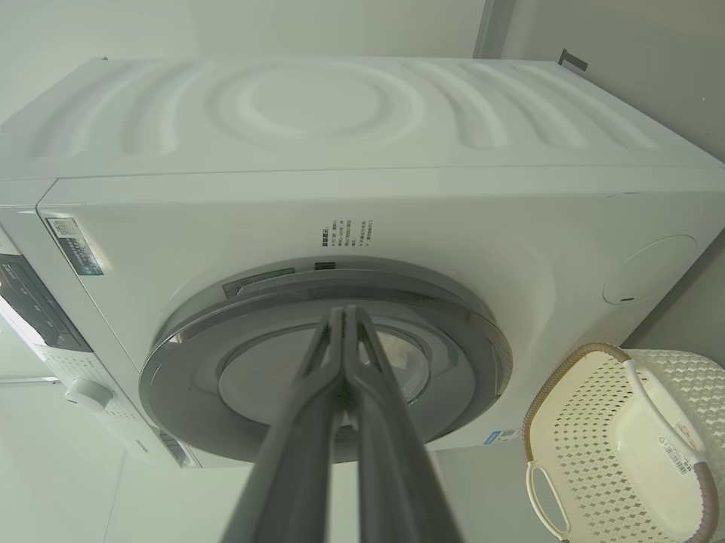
Q: Distance of the door at x=191, y=369 from the lens?
A: approx. 412 millimeters
Q: Which one is more distant from the lens: the spot at pixel x=515, y=81 or the spot at pixel x=37, y=494?
A: the spot at pixel x=37, y=494
Q: Give me the depth of the spot at pixel x=158, y=185.
A: approx. 303 millimeters
Q: More than 650 millimeters between the camera and the spot at pixel x=236, y=246? Write 1 for yes and 0 for no.
A: 0
Q: depth of the spot at pixel x=107, y=159
A: approx. 326 millimeters
